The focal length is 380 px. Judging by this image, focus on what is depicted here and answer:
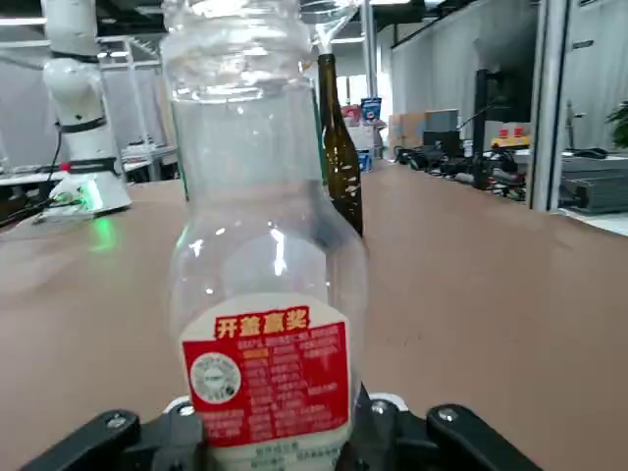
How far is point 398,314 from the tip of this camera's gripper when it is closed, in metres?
0.26

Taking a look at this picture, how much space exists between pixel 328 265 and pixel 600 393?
273 mm

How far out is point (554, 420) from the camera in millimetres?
243

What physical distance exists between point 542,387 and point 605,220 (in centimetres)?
52.5

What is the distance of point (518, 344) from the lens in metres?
0.32

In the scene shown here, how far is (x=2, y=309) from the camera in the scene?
487 mm

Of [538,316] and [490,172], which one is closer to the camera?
[538,316]

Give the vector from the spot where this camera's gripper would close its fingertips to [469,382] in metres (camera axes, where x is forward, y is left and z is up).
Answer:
(0.130, -0.125, -0.055)

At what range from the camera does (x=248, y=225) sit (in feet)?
0.32

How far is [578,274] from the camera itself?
1.460 feet

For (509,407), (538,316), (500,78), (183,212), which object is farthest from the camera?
(500,78)

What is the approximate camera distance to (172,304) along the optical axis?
0.327ft

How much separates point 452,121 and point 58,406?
1541 millimetres

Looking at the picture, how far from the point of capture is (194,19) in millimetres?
95

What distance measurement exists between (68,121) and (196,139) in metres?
1.08

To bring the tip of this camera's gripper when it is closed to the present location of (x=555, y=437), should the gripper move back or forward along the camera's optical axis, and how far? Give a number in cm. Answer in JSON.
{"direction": "forward", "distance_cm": 7.6}

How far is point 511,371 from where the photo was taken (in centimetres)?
29.2

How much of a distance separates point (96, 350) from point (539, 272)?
0.50 m

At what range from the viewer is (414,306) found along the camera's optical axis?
405 millimetres

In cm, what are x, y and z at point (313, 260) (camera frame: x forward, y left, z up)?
(9.8, 0.0, -0.6)

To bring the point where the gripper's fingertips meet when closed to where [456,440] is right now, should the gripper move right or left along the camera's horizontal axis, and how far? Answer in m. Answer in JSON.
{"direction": "right", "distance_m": 0.043}

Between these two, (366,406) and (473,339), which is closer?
(366,406)

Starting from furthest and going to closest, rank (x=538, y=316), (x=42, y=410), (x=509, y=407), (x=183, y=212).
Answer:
(x=183, y=212) → (x=538, y=316) → (x=42, y=410) → (x=509, y=407)

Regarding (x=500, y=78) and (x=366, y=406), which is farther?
(x=500, y=78)

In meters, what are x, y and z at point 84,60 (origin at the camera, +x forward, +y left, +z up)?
(0.953, 0.583, 0.448)

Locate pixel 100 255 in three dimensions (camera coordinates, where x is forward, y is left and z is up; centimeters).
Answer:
(67.9, 38.6, -3.3)

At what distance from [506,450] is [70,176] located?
3.851ft
